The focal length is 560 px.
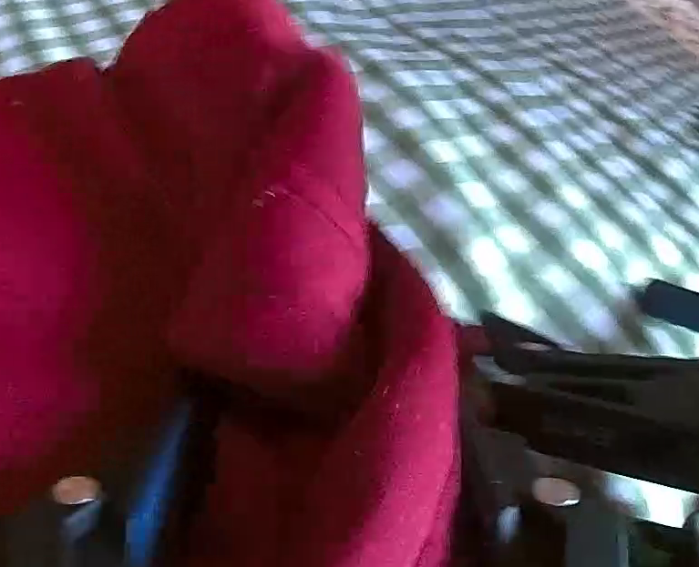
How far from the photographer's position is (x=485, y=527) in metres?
0.07

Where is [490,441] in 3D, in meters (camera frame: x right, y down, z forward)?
(0.024, 0.027, 0.089)

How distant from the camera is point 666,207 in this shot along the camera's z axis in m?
0.27

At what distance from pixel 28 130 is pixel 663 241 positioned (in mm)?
280

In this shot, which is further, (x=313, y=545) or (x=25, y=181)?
(x=25, y=181)

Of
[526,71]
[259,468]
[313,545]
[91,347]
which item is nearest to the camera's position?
[313,545]

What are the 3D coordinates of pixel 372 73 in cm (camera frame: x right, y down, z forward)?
(1.3, -11.0, 27.8)

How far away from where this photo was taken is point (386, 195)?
216 millimetres

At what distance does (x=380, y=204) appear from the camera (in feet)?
0.70

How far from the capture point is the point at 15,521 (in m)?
0.06

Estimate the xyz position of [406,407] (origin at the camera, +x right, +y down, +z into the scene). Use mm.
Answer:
(9, 19, 86)

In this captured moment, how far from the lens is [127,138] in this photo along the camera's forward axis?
0.14 m

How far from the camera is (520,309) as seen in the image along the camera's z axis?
197 millimetres

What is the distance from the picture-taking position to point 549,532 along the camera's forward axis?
70 millimetres

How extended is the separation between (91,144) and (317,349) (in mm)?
98

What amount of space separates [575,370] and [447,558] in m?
0.08

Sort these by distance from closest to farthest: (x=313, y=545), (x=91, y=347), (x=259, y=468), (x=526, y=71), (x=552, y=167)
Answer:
(x=313, y=545) → (x=259, y=468) → (x=91, y=347) → (x=552, y=167) → (x=526, y=71)

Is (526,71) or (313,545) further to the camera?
(526,71)

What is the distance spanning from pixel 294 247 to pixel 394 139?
15.7cm

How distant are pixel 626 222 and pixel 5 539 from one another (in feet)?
0.90

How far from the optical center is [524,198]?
0.24 m

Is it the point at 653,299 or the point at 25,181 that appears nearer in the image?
the point at 25,181

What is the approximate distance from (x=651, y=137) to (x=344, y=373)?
33.3 centimetres
